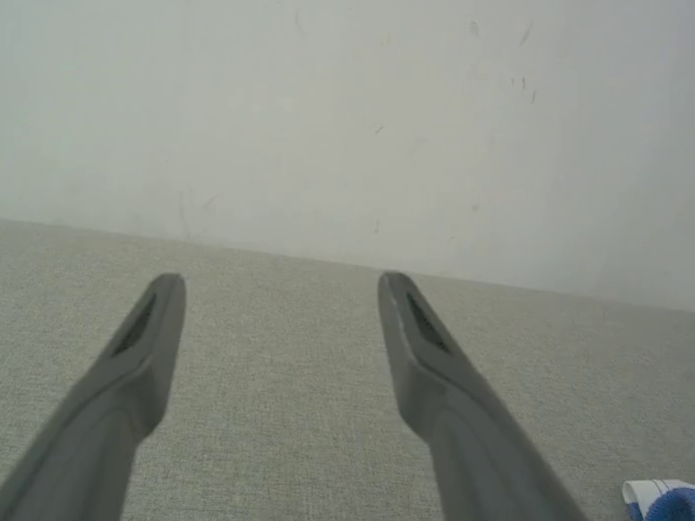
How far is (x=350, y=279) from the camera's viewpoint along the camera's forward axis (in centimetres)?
47.5

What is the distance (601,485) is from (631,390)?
12.2 cm

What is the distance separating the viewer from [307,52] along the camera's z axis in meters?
0.559

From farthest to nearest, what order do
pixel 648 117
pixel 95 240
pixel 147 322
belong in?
pixel 648 117
pixel 95 240
pixel 147 322

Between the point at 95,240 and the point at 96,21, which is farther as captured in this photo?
the point at 96,21

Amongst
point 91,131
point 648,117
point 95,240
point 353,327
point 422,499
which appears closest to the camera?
point 422,499

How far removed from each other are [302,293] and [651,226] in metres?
0.556

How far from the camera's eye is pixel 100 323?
1.098 ft

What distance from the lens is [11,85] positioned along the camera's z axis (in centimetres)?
53.4

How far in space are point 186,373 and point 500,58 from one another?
1.667 ft

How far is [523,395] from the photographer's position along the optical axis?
36.3 cm

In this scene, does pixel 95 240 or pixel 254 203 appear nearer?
pixel 95 240

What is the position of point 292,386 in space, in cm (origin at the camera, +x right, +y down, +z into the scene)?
(-3.6, 7.9, 31.9)

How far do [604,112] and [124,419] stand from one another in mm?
700

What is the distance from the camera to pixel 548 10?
22.43 inches

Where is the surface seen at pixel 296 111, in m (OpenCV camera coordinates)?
(-0.063, -0.183, 0.591)

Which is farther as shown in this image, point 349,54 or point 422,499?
point 349,54

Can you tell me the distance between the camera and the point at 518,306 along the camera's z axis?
0.499 metres

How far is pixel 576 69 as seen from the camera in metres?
0.607

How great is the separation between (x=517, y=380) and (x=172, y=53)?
0.490m

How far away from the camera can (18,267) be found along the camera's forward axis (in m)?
0.384

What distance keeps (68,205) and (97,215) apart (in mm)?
39

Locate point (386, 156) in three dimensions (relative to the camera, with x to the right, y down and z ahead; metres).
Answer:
(0.050, -0.134, 0.633)
